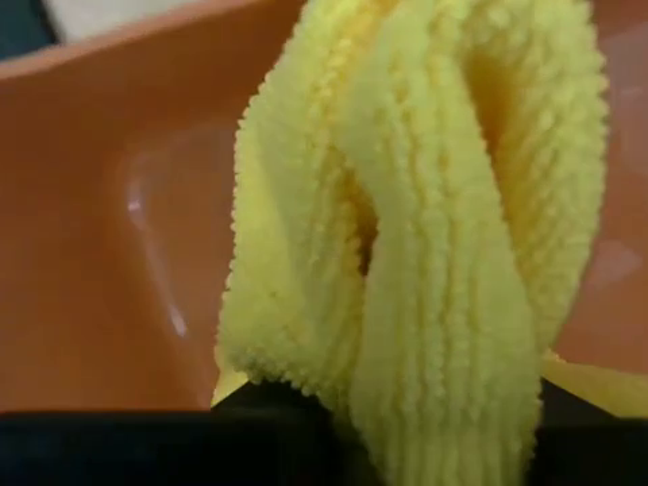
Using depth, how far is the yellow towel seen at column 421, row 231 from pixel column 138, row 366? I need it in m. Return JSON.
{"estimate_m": 0.153}
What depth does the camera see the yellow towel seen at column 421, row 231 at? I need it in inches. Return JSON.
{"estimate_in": 2.2}
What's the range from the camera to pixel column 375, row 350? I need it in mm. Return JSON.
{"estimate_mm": 61}
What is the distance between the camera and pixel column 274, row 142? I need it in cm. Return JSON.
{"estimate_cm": 6.8}
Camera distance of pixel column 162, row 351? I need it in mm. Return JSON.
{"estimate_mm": 183}
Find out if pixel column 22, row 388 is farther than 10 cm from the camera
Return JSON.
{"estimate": true}
